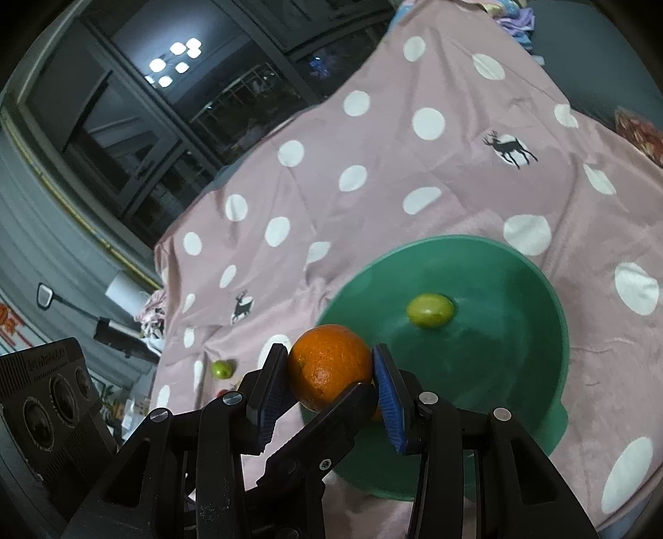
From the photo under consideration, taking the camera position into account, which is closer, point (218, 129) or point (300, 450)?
point (300, 450)

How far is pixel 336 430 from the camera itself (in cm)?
8.2

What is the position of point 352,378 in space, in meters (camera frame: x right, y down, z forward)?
(0.009, 0.040, 0.103)

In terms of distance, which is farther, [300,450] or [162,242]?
[162,242]

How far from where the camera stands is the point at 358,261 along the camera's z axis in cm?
36.0

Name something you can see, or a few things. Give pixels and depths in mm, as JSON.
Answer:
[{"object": "green fruit", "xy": [429, 311], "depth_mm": 230}, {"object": "cloth", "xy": [373, 207], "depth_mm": 432}]

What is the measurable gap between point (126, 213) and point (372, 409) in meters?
1.648

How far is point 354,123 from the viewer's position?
1.602ft

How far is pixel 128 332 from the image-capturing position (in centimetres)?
116.7

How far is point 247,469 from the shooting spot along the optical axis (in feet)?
0.827

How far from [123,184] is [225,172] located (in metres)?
0.931

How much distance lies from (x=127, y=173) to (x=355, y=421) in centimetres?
158.1

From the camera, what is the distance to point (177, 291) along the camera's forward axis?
2.376ft

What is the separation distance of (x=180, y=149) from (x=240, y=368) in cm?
116.8

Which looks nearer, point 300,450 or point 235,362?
point 300,450

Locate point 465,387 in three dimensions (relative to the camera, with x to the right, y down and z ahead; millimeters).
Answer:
(118, 90, 189)

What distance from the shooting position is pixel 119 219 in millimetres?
1104

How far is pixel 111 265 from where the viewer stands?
3.404 feet
